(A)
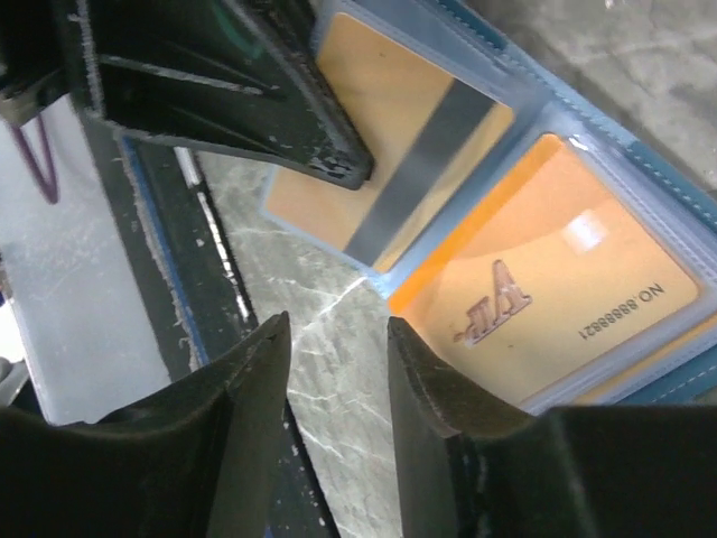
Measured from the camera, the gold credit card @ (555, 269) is 5.3 in away.
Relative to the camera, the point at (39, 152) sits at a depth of 17.4 in.
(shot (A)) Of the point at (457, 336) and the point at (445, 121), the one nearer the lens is the point at (445, 121).
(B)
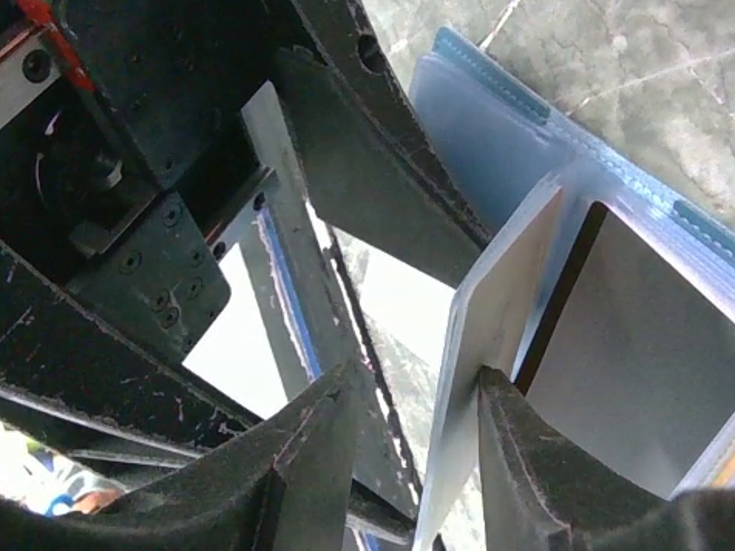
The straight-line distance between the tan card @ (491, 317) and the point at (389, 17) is 5.2 in.
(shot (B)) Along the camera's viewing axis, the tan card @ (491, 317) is 5.9 in out.
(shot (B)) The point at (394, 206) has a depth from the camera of 7.0 in.
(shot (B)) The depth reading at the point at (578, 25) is 6.2 in.
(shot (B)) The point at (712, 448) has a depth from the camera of 5.4 in.
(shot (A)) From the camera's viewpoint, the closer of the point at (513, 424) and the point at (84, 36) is the point at (513, 424).
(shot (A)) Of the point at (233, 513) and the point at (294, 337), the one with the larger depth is the point at (294, 337).
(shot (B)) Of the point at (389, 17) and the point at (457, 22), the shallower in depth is the point at (457, 22).
